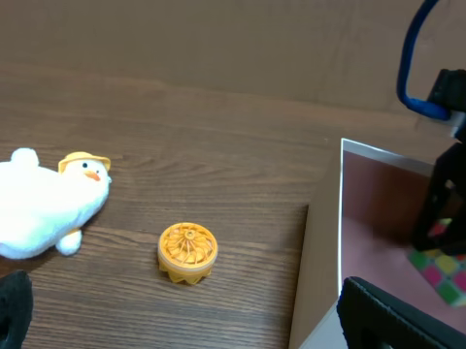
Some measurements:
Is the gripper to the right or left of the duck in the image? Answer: right
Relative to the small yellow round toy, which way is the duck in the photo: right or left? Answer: left
